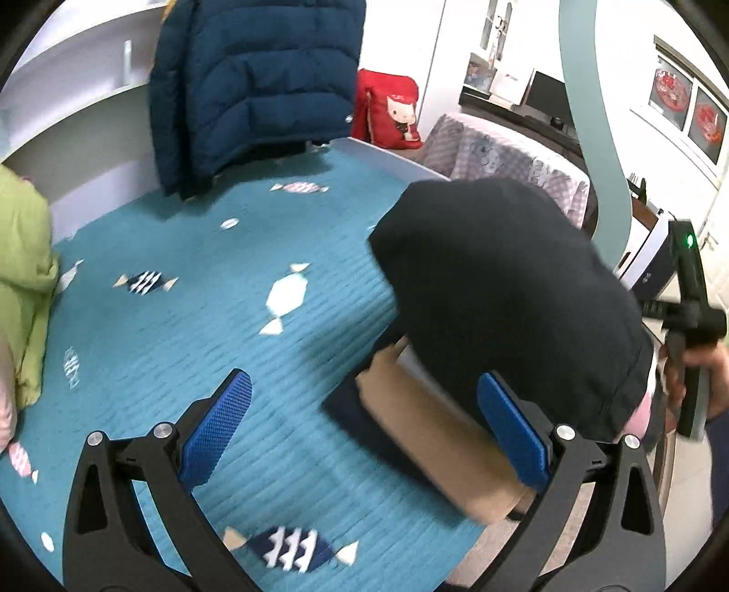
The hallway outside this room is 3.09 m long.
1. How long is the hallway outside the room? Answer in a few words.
3.09 m
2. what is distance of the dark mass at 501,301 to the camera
17.1 centimeters
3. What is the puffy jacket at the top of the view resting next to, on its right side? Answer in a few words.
A red cushion
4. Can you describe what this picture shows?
A gripper with two blue-padded fingers is held over a bed with a patterned sheet, where a large black fabric item lies near the edge and a puffy jacket hangs at the far end, while someone's hand holds another black device at the right.
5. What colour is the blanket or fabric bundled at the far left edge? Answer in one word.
Green
